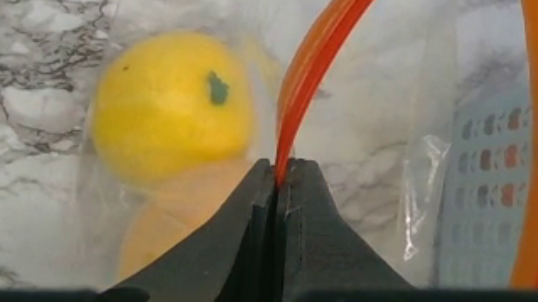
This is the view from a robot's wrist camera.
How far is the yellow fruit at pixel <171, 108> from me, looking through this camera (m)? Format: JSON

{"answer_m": 0.297}

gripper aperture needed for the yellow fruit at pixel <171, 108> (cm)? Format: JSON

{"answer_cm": 7.8}

